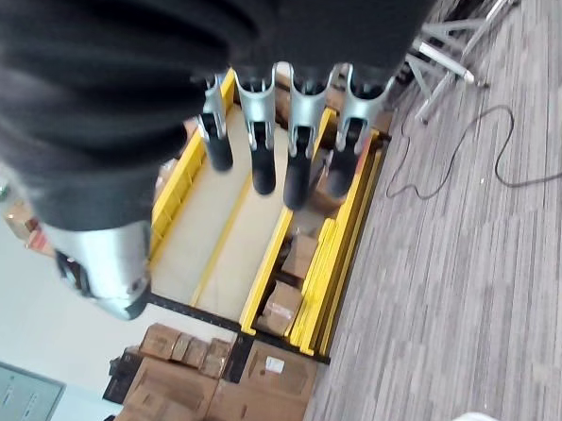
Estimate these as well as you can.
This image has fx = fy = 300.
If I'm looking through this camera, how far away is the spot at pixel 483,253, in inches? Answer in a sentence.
The camera sees the spot at pixel 483,253 at a depth of 41.7in.
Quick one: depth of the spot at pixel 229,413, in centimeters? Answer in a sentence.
The spot at pixel 229,413 sits 163.3cm from the camera.
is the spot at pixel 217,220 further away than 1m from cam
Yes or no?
yes
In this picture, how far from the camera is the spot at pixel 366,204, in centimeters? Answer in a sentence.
The camera is separated from the spot at pixel 366,204 by 228.8cm.
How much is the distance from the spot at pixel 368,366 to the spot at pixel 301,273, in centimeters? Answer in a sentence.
The distance separating the spot at pixel 368,366 and the spot at pixel 301,273 is roughly 71.5cm.
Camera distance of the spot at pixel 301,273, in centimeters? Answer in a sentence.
In this image, the depth of the spot at pixel 301,273 is roughly 194.9cm.
